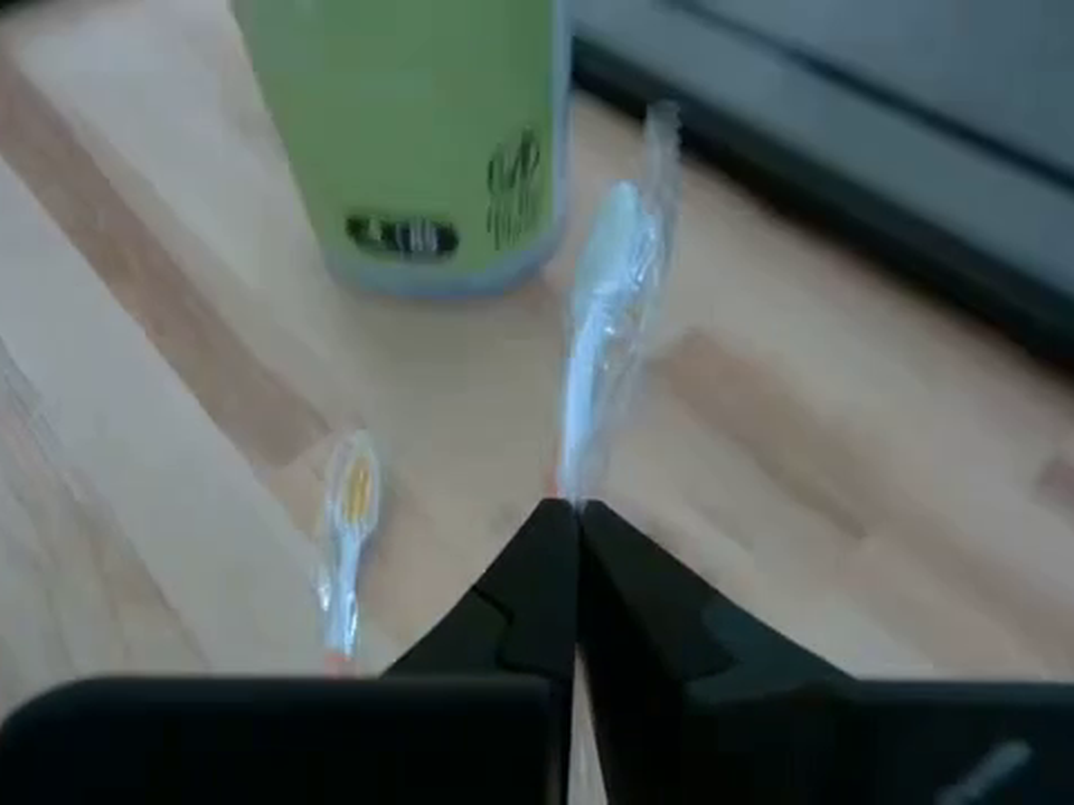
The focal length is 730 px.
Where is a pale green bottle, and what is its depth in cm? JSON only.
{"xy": [417, 86], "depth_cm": 20.5}
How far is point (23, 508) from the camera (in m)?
0.245
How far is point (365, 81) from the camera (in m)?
0.205
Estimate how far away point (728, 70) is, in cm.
36.2
